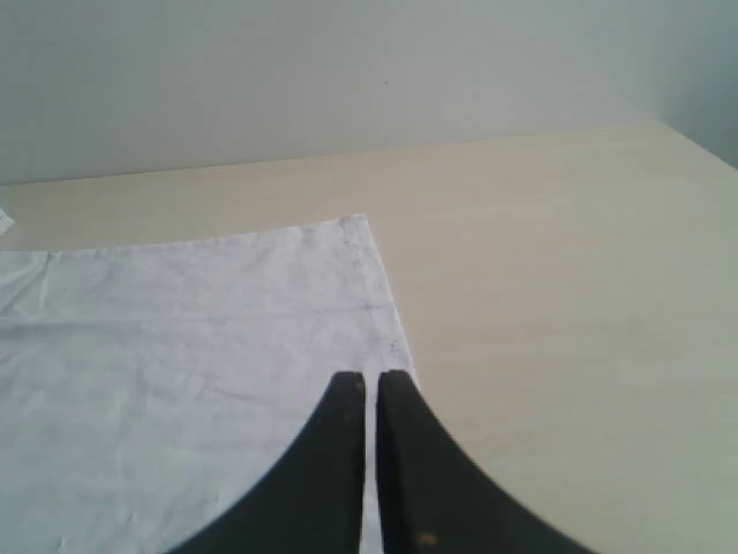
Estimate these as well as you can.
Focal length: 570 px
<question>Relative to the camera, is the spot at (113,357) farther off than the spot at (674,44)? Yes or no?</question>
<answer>No</answer>
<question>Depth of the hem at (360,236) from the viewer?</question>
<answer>50.4 cm</answer>
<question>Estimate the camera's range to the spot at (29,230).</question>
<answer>54.4 cm</answer>
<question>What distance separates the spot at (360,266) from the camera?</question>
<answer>46.5 cm</answer>
